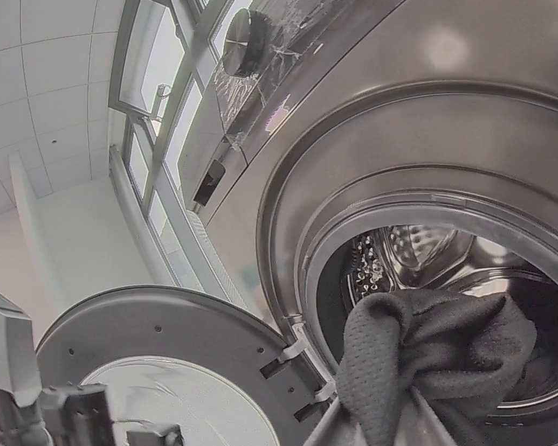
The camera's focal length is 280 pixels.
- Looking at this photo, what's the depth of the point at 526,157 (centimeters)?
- about 10.5 cm
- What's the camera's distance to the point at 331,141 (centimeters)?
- about 20.6 cm
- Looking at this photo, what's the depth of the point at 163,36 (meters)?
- about 2.061 m
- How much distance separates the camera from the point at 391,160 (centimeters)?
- about 17.6 cm
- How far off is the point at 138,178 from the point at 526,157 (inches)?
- about 162.2 in
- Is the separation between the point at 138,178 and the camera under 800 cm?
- yes
